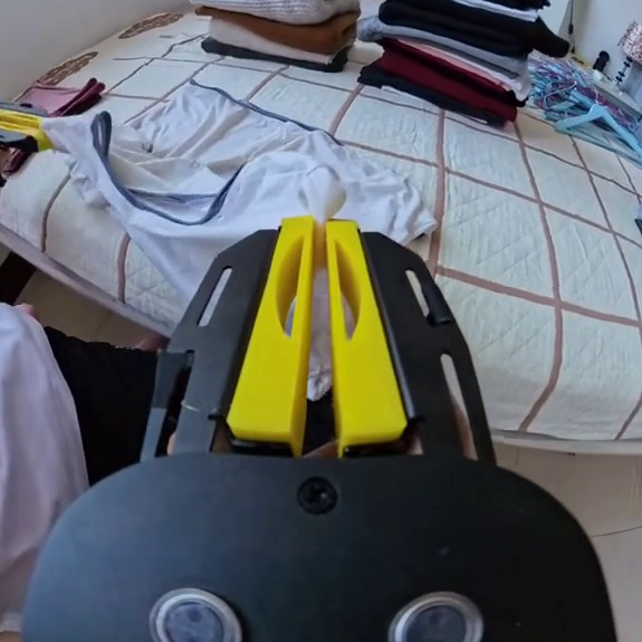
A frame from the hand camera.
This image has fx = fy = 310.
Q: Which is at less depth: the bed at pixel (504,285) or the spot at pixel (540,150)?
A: the bed at pixel (504,285)
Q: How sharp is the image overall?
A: The image is somewhat soft, with fine details a little smeared.
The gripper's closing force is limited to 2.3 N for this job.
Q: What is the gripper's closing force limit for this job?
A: 2.3 N
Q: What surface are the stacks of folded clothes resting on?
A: A bed with a quilted cover
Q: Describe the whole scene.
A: A black gripper with yellow fingers is held over a bed, pinching part of a white garment with dark trim. Stacks of folded clothes sit toward the back of the bed, with light blue hangers piled to the right. A person's white and black clothing is partly visible at the left.
